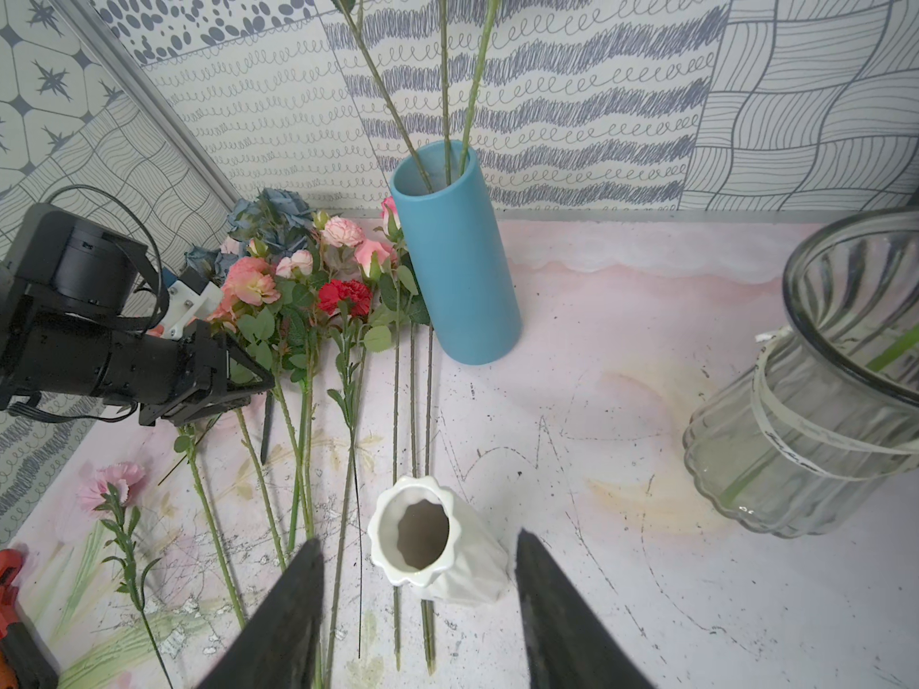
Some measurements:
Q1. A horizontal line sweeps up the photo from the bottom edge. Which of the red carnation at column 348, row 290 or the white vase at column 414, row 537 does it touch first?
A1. The white vase.

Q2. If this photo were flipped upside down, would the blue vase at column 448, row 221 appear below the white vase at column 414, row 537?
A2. Yes.

